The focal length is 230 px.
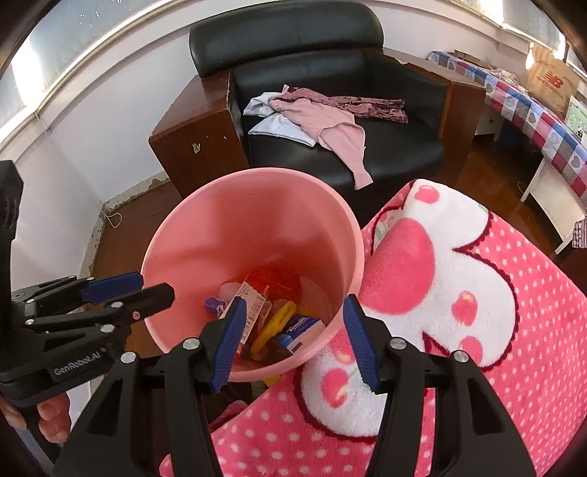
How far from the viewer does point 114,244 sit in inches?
39.66

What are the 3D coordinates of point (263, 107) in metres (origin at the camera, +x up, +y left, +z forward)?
(0.455, 0.106, 0.663)

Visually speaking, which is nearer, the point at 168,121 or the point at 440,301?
the point at 440,301

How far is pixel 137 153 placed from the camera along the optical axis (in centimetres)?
100.6

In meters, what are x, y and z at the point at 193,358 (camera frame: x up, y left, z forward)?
(-0.043, 0.037, 0.069)

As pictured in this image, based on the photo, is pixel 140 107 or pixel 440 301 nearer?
pixel 440 301

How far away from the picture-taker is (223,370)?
7.5 cm

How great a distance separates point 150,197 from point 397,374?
1469mm

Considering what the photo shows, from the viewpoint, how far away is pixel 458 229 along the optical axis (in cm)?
19.1

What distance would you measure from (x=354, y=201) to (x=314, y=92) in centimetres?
41.6

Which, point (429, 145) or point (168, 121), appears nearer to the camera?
point (168, 121)

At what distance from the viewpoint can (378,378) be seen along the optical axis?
0.06 metres

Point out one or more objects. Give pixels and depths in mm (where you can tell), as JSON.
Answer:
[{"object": "blue tissue pack", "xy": [299, 332], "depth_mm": 244}, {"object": "checkered table", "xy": [543, 121]}, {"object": "pink dotted blanket", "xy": [459, 294], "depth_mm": 164}, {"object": "red carton", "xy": [253, 303], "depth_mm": 284}, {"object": "black armchair", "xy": [330, 81], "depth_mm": 703}, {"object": "pink bin", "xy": [183, 235], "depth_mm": 254}]

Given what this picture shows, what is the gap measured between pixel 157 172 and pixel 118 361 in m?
1.43

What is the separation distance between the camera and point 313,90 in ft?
2.35

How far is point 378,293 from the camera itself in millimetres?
176

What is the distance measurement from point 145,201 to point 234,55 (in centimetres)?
98.3

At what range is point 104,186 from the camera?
1.06 meters
